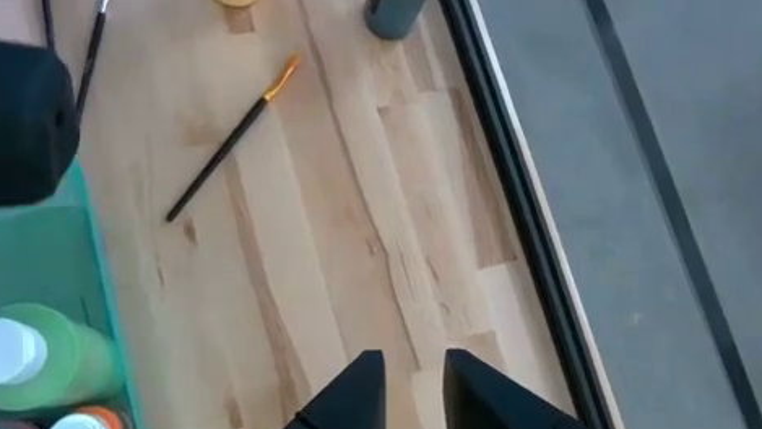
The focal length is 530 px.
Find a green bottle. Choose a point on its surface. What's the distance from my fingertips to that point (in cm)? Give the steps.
Where the fingertips would meet: at (427, 377), depth: about 10.9 cm
Green bottle: at (38, 363), depth: about 22.8 cm
Ahead = object depth - fingertip depth = 22.8 - 10.9 = 11.9 cm
Right of the fingertips: about -15.7 cm
Down from the fingertips: about 1.5 cm
Total distance = sqrt(ahead^2 + right^2 + down^2) = sqrt(11.9^2 + (-15.7)^2 + 1.5^2) = 19.8 cm
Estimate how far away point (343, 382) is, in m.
0.09
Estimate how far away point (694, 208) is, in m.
1.68
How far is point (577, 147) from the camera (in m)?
1.59
